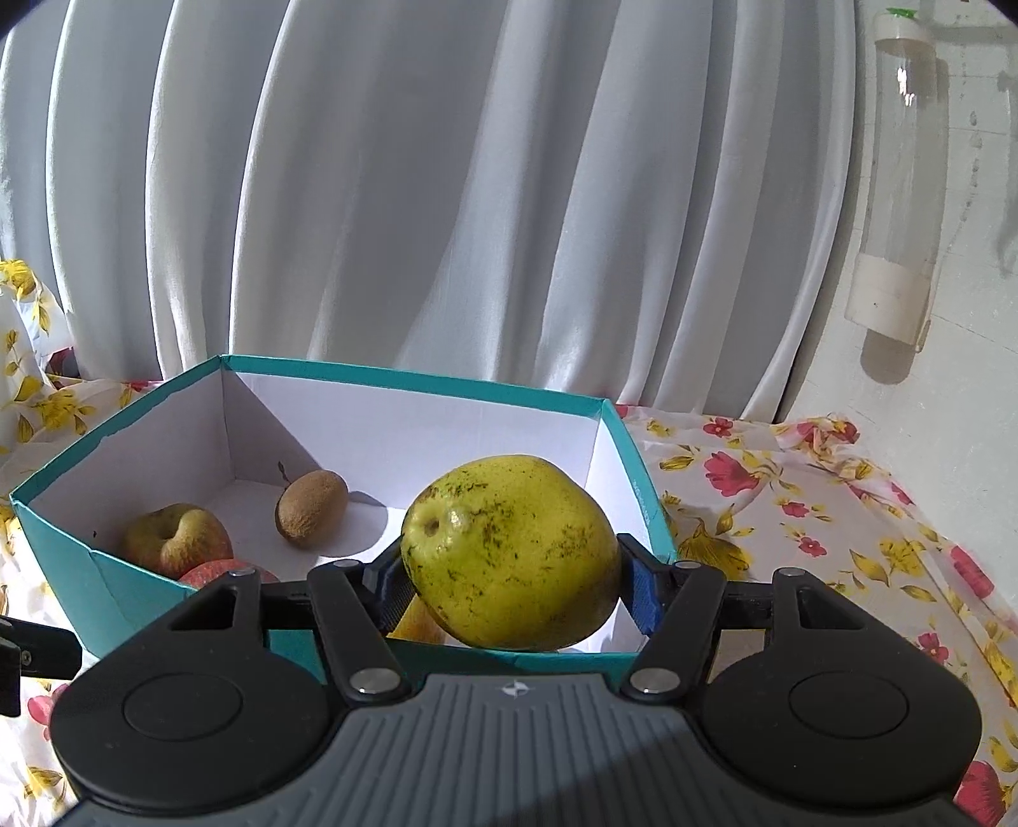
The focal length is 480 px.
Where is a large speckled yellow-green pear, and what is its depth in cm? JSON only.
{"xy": [513, 551], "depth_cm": 9.7}
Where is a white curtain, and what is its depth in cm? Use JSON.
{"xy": [446, 191], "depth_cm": 43.8}
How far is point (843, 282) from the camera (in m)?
0.498
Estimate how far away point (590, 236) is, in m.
0.466
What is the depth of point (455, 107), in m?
0.395
